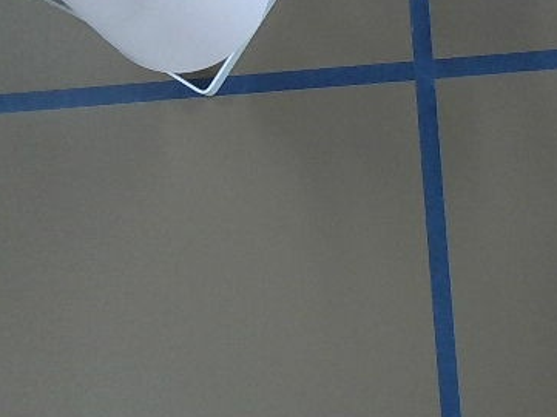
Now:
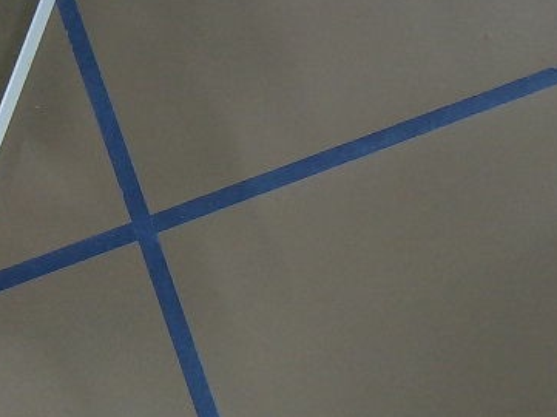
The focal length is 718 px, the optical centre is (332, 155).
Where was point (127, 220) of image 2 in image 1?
[410, 57]
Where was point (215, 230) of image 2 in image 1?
[492, 92]
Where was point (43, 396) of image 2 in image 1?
[292, 199]
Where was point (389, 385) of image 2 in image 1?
out of view
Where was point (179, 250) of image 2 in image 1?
[452, 102]
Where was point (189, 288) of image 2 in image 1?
[452, 139]
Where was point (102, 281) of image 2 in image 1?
[372, 110]
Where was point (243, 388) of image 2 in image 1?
[478, 248]
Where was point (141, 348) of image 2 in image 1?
[392, 182]
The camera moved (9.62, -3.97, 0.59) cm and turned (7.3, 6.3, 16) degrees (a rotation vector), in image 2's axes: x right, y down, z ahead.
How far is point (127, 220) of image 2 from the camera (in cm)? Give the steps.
Match in image 1: (410, 57)
Lens distortion: small
Without the rotation = (410, 57) rotated by (-7.3, -6.3, -16) degrees = (314, 142)
Shift in x = 314 - 127 = 187 px
Pixels from centre = 314 - 332 = -18 px
Depth = (focal length * move right - pixels from centre * move ahead) / shift = (718 * 9.62 - (-18) * 0.59) / 187 = (6907.16 - (-10.62)) / 187 = 6917.78 / 187 = 37.0 cm
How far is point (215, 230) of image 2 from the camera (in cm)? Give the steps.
Match in image 1: (492, 92)
Lens distortion: small
Without the rotation = (492, 92) rotated by (-7.3, -6.3, -16) degrees = (401, 153)
Shift in x = 401 - 215 = 186 px
Pixels from centre = 401 - 332 = 69 px
Depth = (focal length * move right - pixels from centre * move ahead) / shift = (718 * 9.62 - 69 * 0.59) / 186 = (6907.16 - 40.71) / 186 = 6866.45 / 186 = 36.9 cm
